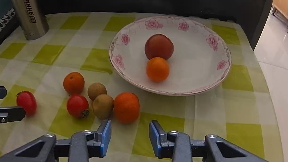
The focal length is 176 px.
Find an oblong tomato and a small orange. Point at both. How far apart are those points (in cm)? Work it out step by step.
Oblong tomato: at (26, 102), depth ≈ 21.3 cm
Small orange: at (158, 69), depth ≈ 22.6 cm
Difference across the image ≈ 18.5 cm
Depth difference = 22.6 - 21.3 = 1.3 cm
Distance = √(difference across the image² + depth difference²) = √(18.5² + 1.3²) = 18.5 cm
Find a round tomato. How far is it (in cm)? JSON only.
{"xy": [78, 105], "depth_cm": 21.0}
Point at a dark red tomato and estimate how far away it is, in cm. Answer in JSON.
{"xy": [159, 46], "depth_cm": 24.4}
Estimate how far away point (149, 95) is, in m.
0.238
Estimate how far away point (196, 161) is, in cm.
16.9
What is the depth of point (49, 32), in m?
0.371
